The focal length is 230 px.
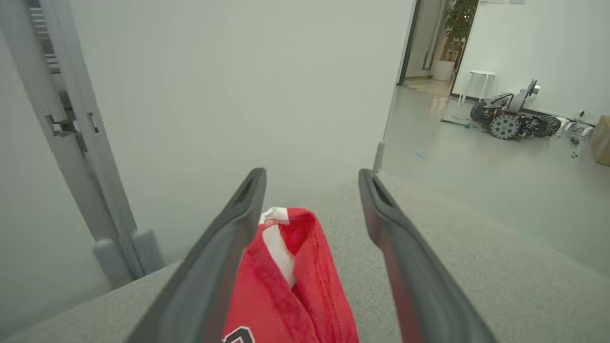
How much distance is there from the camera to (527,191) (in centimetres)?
122.2

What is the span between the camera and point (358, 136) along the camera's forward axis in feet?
2.905

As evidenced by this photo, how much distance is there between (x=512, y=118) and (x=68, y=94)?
267.6 cm

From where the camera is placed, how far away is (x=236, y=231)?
72 mm

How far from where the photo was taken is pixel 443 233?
1.337ft

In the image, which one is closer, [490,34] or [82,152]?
[82,152]

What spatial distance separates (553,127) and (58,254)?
3.194 metres

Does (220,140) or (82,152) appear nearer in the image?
(82,152)

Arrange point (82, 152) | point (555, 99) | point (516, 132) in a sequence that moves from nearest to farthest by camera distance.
point (82, 152) < point (516, 132) < point (555, 99)

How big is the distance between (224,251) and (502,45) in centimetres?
352.1

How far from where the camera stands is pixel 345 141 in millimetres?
846

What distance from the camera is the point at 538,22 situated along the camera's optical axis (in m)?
2.154

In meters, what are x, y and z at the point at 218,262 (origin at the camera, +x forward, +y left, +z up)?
(0.063, 0.024, -0.027)

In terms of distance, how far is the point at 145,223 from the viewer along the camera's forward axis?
1.657 ft

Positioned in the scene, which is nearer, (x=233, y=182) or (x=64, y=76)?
(x=64, y=76)

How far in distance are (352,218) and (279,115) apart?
343mm

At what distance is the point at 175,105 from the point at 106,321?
14.33 inches

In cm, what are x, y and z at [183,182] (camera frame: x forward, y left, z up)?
(52.4, 27.6, -4.3)

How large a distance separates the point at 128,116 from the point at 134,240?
0.910 feet

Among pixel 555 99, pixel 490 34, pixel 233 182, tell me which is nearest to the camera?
pixel 233 182

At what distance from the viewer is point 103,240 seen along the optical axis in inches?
18.52

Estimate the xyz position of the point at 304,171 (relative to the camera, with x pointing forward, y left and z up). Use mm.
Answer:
(768, 2, -27)

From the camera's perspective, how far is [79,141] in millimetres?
390
